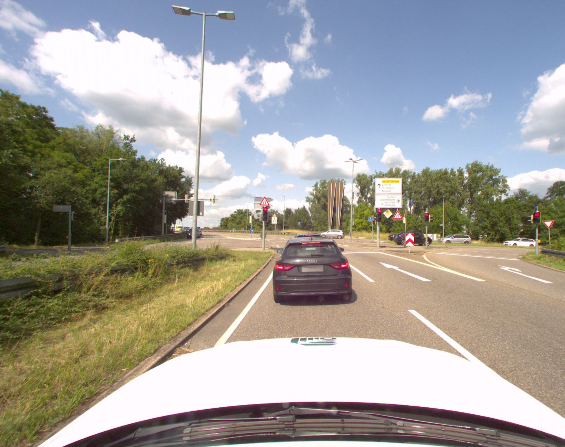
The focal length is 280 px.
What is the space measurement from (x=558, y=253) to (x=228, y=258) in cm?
1603

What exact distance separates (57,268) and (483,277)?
1073cm

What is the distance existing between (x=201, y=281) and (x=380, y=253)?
12.5 m

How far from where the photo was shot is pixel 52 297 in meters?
4.70

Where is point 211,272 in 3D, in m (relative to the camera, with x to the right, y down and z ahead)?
(-2.22, 1.57, 9.24)

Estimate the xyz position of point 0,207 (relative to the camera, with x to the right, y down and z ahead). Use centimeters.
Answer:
(-2094, -116, 2334)

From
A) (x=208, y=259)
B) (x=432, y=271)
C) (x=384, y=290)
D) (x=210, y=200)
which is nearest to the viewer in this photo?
(x=384, y=290)

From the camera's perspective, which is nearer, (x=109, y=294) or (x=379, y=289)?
(x=109, y=294)

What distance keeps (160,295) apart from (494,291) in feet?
25.8

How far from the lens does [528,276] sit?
8.75 m

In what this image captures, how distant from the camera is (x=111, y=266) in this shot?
5279 mm

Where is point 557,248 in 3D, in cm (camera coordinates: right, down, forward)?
(1549, 137, 1428)

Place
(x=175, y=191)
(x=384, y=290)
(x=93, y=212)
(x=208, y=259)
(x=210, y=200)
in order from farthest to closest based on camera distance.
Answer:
(x=175, y=191) > (x=210, y=200) > (x=93, y=212) > (x=208, y=259) > (x=384, y=290)

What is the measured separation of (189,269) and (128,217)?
33.9m

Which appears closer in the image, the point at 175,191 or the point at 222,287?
the point at 222,287

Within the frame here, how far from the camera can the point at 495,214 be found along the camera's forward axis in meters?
68.5

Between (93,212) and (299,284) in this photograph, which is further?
(93,212)

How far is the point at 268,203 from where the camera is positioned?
2264 cm

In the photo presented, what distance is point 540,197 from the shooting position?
71.3 metres

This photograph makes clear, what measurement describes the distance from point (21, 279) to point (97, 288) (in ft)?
4.09

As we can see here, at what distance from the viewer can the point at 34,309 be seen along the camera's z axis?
415cm

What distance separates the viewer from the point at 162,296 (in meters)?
6.01

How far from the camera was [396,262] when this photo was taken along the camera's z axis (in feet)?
41.4
